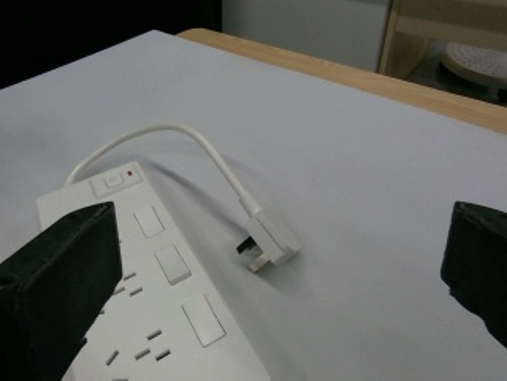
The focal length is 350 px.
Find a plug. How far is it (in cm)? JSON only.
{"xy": [271, 242], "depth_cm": 21.8}
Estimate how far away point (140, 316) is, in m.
0.193
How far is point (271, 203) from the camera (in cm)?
28.6
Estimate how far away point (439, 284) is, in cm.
22.5
